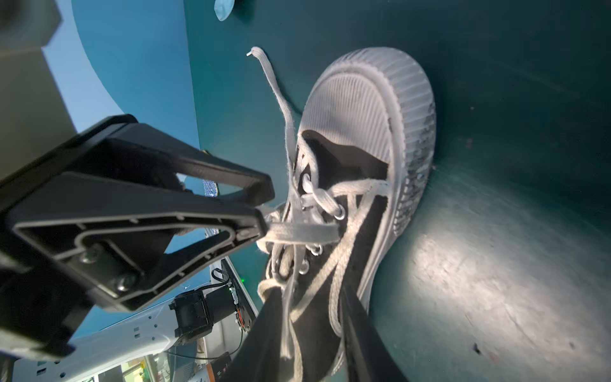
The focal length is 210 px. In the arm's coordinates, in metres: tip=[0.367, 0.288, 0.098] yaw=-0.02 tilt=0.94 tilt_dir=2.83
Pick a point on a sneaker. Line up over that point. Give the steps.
Sneaker: pixel (371, 215)
Spot straight below the gripper: (373, 255)
Gap right in the image ~ 0.001 m
Gap up in the image ~ 0.024 m
Image right, in the arm's axes = (cos(yaw), sin(yaw)) = (cos(-0.02), sin(-0.02)) = (1.000, -0.020)
Image up, in the arm's axes = (-sin(yaw), cos(yaw)) = (0.020, 1.000)
Move = gap right * image right + gap up * image up = 0.001 * (1.000, -0.020) + 0.024 * (0.020, 1.000) = (0.001, 0.024) m
New position = tip + move = (0.367, 0.288) + (0.001, 0.024) = (0.368, 0.312) m
Distance to move = sqrt(0.001**2 + 0.024**2) = 0.024 m
Lined up to begin with (within 0.02 m)? 0.024 >= 0.02, so no
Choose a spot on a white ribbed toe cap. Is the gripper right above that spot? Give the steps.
White ribbed toe cap: pixel (357, 109)
Spot straight below the gripper: (373, 255)
Gap right in the image ~ -0.012 m
Gap up in the image ~ 0.076 m
Image right, in the arm's axes = (cos(yaw), sin(yaw)) = (cos(-0.02), sin(-0.02)) = (1.000, -0.020)
Image up, in the arm's axes = (-sin(yaw), cos(yaw)) = (0.020, 1.000)
Move = gap right * image right + gap up * image up = -0.012 * (1.000, -0.020) + 0.076 * (0.020, 1.000) = (-0.010, 0.076) m
New position = tip + move = (0.367, 0.288) + (-0.010, 0.076) = (0.357, 0.364) m
Distance to move = sqrt((-0.010)**2 + 0.076**2) = 0.077 m
Lined up (within 0.02 m)? 0.077 >= 0.02, so no
